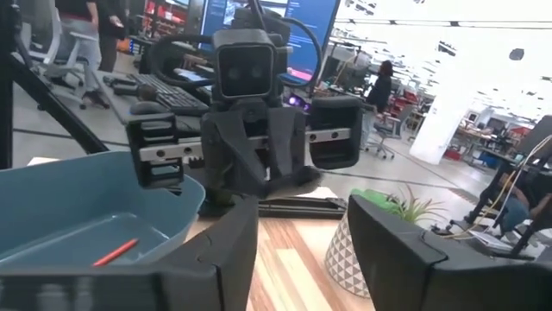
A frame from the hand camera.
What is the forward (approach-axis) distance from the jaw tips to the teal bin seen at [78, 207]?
273 mm
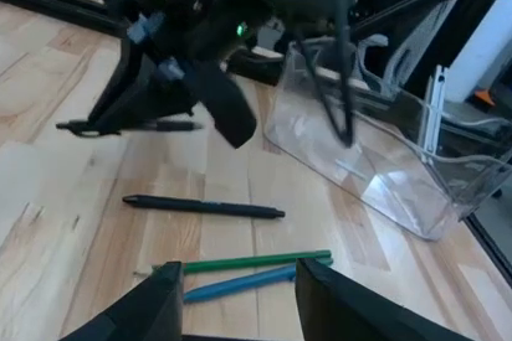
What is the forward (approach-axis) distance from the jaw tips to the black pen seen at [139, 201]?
211 mm
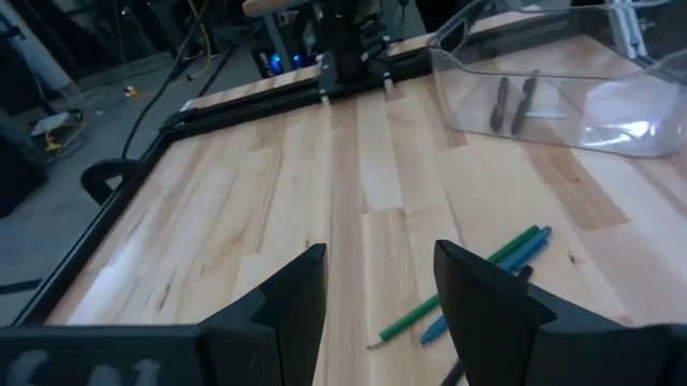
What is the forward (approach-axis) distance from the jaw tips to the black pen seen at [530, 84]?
261 mm
